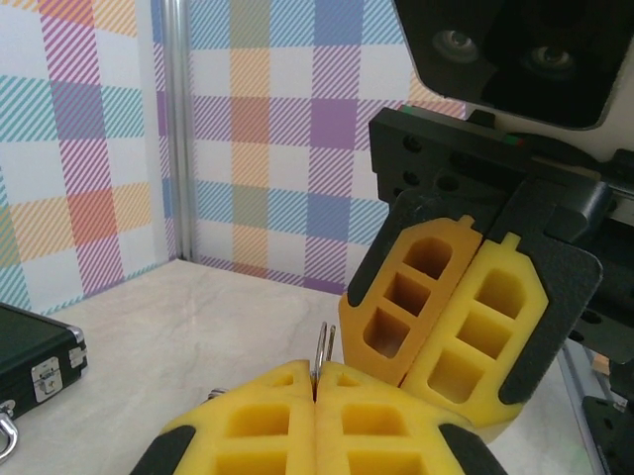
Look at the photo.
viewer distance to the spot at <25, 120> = 55.5 cm
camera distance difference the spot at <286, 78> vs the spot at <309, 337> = 16.6 cm
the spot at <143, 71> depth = 73.4 cm
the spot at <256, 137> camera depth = 77.7 cm
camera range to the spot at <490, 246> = 9.9 cm
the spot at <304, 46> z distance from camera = 69.4 cm
